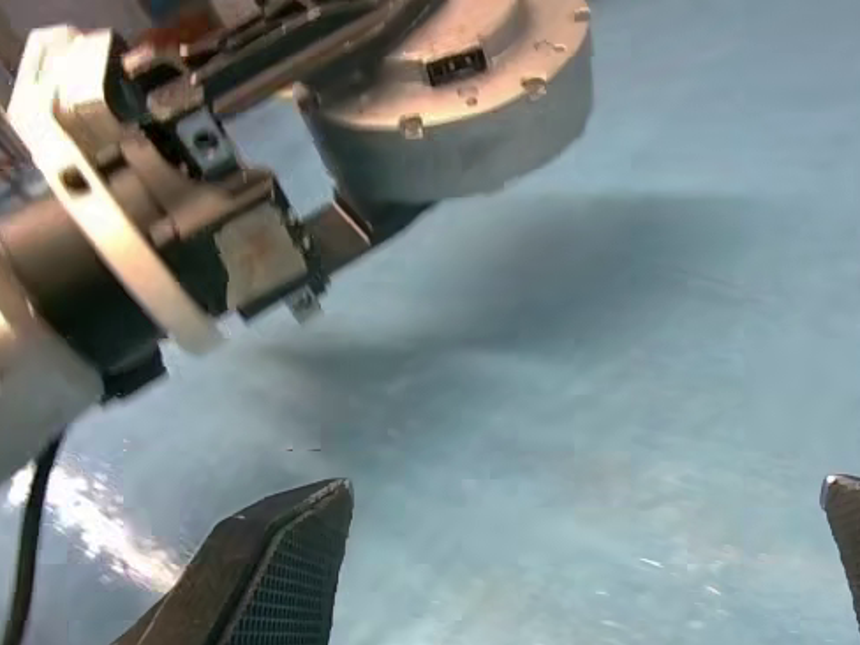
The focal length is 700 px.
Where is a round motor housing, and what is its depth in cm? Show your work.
Position in the image: (480, 97)
Opposite edges: (333, 172), (589, 30)
Span in the image = sqrt((589 - 333)^2 + (172 - 30)^2) = 293 px
Real span ≈ 7.3 cm
Distance from the camera = focal length * real span / span in the image = 700 * 7.3 / 293 = 17.4 cm
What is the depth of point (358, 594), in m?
0.185
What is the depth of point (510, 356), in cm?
24.0
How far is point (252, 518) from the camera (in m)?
0.081
